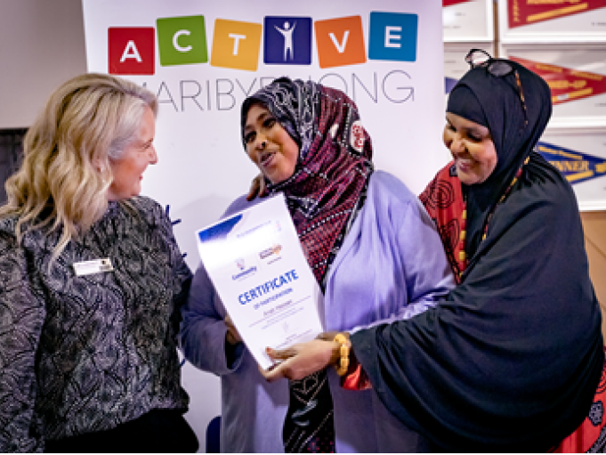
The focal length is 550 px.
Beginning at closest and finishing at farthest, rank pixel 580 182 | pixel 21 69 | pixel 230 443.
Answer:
pixel 230 443
pixel 21 69
pixel 580 182

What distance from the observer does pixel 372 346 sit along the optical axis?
1467 mm

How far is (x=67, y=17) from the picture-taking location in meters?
2.23

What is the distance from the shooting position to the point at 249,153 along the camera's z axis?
5.44 ft

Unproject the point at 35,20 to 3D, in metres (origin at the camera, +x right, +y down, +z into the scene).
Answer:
(-1.00, -0.77, 2.03)

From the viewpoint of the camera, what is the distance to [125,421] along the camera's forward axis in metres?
1.42

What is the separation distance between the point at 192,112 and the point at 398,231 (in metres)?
0.80

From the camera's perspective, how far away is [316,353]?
4.76ft

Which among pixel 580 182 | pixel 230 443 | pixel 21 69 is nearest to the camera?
pixel 230 443

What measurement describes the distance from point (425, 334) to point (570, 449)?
1.82ft

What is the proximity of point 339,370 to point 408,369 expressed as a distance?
18cm

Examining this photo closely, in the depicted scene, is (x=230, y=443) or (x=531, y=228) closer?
(x=531, y=228)

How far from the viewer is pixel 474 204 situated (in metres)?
1.56

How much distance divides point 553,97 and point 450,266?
1.29m

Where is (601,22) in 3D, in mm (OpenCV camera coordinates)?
(1287, -884, 2376)

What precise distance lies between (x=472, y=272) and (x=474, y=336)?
0.17 m

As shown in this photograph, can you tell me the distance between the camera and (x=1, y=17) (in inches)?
73.9

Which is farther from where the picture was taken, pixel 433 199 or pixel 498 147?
pixel 433 199

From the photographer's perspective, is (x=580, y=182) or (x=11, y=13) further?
(x=580, y=182)

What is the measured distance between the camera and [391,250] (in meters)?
1.55

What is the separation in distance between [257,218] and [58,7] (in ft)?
4.59

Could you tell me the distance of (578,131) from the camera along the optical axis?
7.94 feet

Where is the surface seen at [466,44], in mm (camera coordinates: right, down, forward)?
(704, -784, 2361)
